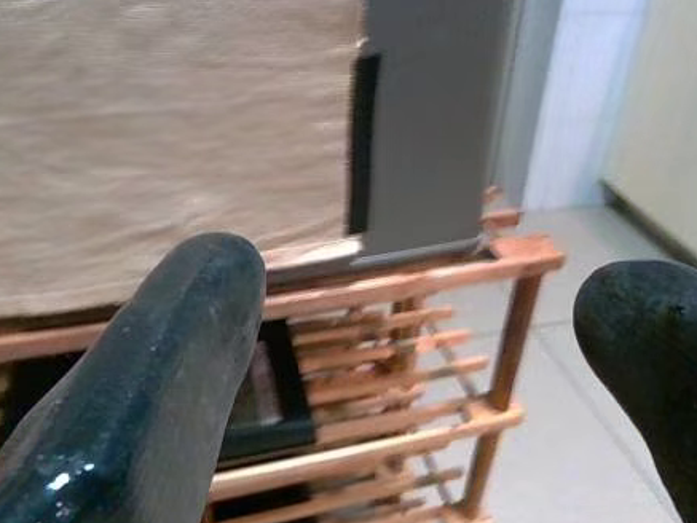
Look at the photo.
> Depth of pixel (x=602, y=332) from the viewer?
Somewhere near 9.2cm.
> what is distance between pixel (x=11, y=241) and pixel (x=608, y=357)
35.5cm or so.
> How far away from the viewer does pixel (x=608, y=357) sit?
Looks like 9.2cm.
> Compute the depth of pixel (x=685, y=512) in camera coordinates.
About 8.0cm from the camera.
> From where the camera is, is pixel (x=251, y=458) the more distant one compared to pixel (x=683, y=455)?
yep
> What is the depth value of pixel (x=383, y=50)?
Depth: 35.8cm.
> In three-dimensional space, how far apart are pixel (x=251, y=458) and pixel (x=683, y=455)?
Around 49.2cm, point to point.
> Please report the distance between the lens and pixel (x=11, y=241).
Depth: 36.4cm.
